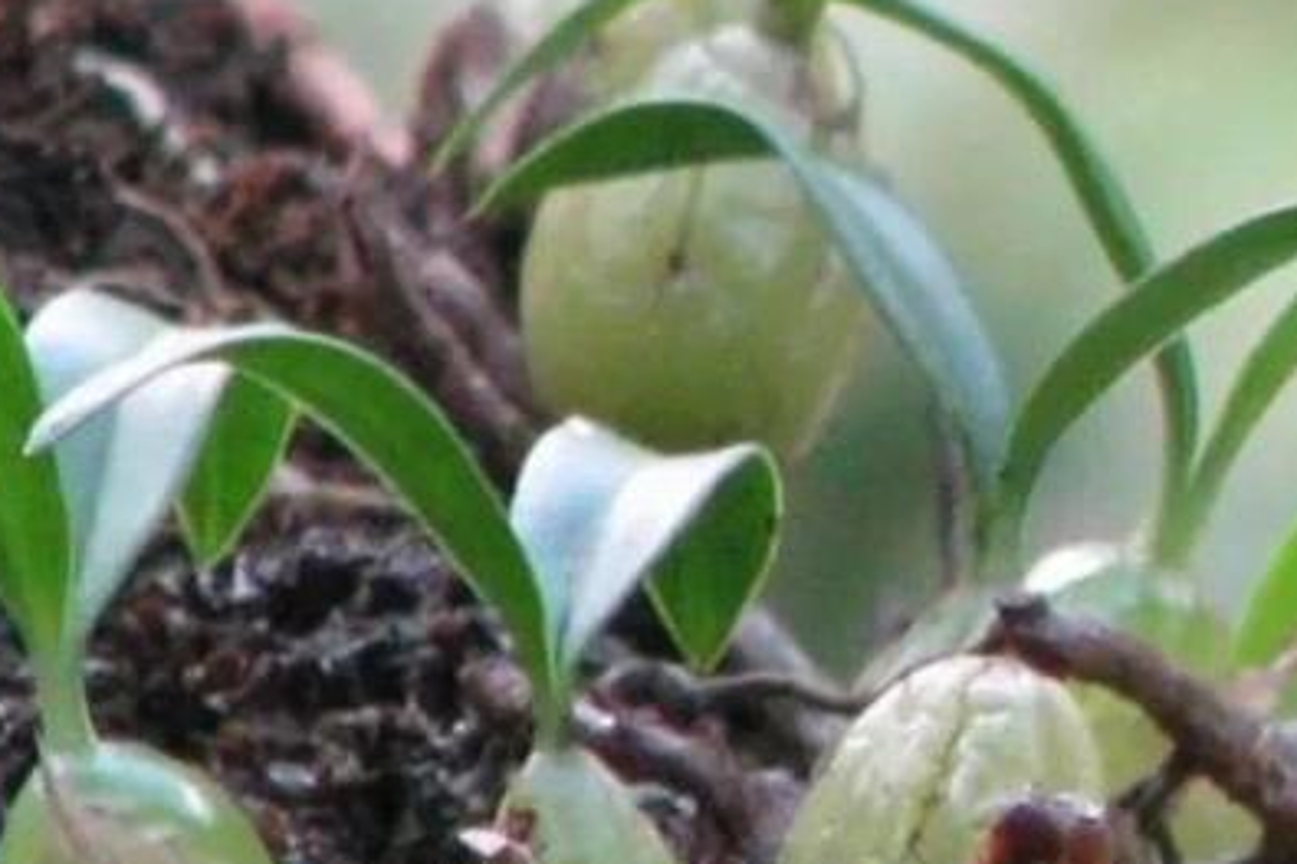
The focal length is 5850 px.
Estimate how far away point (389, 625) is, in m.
0.396
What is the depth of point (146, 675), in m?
0.393
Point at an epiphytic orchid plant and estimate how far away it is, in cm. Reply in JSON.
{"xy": [549, 602], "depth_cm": 33.5}
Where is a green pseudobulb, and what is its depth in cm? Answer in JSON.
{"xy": [907, 832], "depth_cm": 34.6}
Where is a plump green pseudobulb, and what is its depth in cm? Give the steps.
Position in the image: (704, 271)
Edge pixels: (635, 438), (819, 34)
Apparent size = sqrt((819 - 635)**2 + (438 - 34)**2) = 444 px
Real size ~ 3.1 cm
Distance = focal length * real size / apparent size = 5850 * 3.1 / 444 = 40.8 cm
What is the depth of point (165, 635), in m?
0.396
